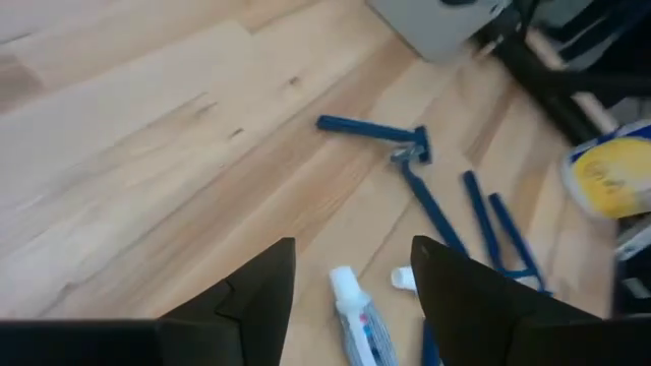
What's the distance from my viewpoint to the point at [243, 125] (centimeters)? 25.4 cm
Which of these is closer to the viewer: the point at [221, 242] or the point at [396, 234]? The point at [221, 242]
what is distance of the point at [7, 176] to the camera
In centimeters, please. 17.4 cm
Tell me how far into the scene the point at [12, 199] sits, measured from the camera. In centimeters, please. 17.2 cm
